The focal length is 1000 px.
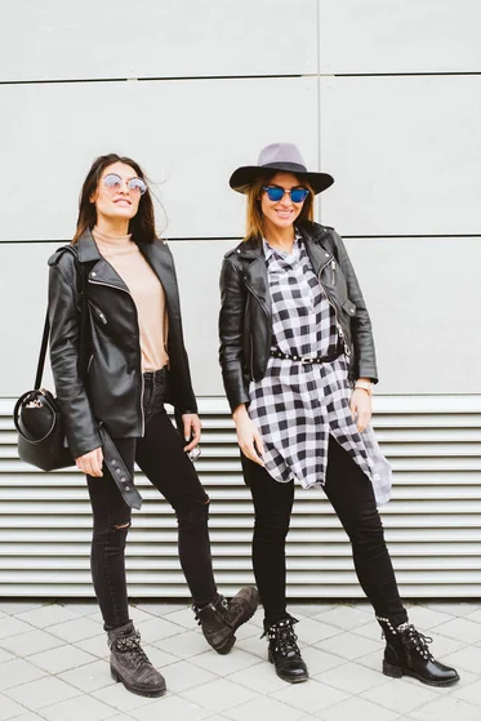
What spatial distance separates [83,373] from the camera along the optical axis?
12.8ft

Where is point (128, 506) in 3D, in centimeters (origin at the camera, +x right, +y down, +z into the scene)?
(-45, 58, 397)

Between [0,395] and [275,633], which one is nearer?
[275,633]

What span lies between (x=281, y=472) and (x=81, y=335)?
962mm

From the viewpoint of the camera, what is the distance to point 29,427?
384 centimetres

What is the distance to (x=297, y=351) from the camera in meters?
3.96

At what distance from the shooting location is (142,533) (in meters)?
4.96

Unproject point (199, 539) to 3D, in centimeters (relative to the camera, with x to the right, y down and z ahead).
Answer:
(-17, 76, 421)

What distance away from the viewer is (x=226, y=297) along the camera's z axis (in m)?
4.03

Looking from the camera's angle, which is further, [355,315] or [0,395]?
[0,395]

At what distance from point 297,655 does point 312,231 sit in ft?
5.74

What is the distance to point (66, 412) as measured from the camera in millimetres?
3828

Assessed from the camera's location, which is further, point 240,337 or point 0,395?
point 0,395

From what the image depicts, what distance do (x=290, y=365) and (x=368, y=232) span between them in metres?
1.14

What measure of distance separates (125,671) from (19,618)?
41.9 inches

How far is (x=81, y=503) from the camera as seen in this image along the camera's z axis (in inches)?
197

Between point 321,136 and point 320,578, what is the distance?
216cm

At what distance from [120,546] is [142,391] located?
64 centimetres

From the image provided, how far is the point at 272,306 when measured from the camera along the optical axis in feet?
12.9

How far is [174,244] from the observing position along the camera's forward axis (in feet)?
16.0

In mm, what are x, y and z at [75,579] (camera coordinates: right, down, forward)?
(-828, 1100, 5005)
